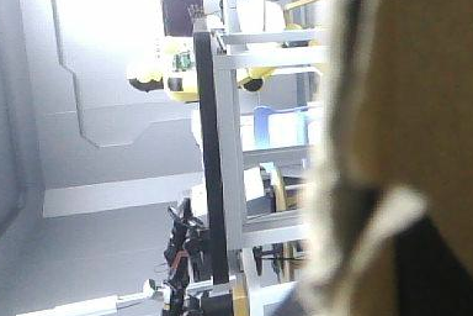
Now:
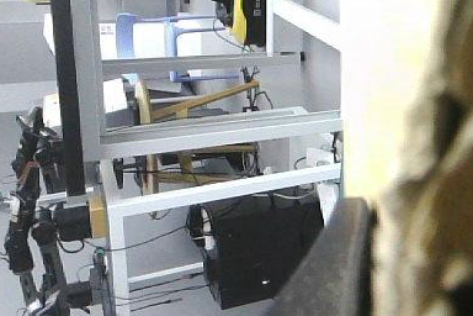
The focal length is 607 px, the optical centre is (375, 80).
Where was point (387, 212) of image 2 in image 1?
moved
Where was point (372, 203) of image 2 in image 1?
moved
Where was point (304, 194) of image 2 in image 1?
hidden
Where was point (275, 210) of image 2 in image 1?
hidden
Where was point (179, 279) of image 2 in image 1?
out of view
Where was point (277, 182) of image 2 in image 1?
hidden
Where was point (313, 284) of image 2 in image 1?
on the gripper
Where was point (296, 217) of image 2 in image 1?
hidden
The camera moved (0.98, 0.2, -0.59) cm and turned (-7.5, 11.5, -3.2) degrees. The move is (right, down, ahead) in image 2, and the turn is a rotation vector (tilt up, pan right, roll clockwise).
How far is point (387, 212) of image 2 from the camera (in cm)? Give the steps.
Match in image 1: it moved, so can't triangulate
Estimated depth ≈ 10.5 cm
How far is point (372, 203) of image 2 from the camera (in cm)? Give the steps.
Match in image 1: it moved, so can't triangulate
Estimated depth ≈ 10.9 cm
